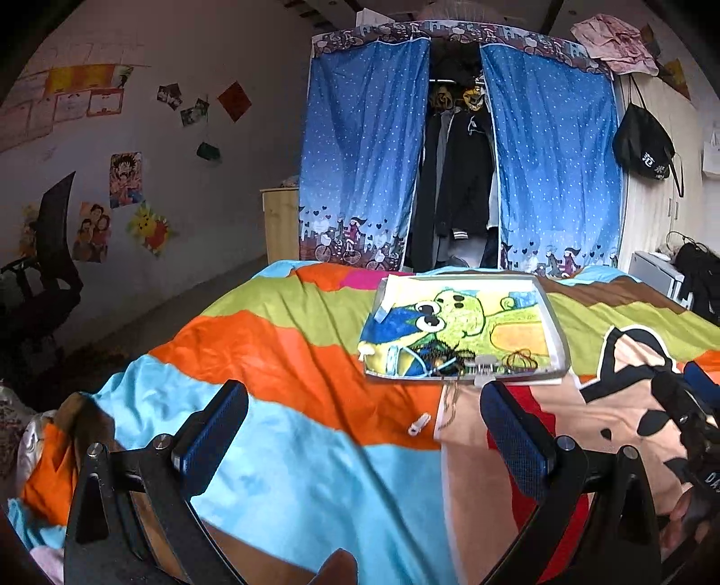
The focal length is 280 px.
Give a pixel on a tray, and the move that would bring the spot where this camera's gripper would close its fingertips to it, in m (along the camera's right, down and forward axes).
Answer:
(558, 334), offset (0.357, 0.021, 0.274)

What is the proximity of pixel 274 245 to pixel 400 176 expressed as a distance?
38.72 inches

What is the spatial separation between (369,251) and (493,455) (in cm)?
115.3

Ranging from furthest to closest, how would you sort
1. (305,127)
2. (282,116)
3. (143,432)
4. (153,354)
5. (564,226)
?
(282,116)
(305,127)
(564,226)
(153,354)
(143,432)

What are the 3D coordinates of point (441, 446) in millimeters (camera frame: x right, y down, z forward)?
(102, 182, 306)

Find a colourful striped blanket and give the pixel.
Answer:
(270,341)

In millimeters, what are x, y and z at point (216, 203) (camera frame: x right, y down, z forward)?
(-1217, -833, 1980)

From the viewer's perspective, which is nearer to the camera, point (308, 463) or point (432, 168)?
point (308, 463)

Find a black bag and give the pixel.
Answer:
[644, 143]

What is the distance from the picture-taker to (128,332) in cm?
134.4

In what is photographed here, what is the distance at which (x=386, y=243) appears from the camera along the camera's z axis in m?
1.279

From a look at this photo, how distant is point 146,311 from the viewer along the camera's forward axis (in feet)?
5.113

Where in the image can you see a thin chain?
(454,409)

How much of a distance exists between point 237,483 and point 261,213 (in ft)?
8.695

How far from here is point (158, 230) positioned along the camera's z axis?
5.036 feet

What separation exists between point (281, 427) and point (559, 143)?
1.403m

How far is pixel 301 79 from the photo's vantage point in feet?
7.834

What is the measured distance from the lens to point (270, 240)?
1.744m

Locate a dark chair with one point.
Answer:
(49, 253)

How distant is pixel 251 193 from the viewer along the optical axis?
7.638 ft

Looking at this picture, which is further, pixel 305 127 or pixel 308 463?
pixel 305 127

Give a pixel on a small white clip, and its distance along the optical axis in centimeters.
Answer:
(418,424), 35.9 centimeters

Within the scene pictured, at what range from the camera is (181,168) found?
157.1cm
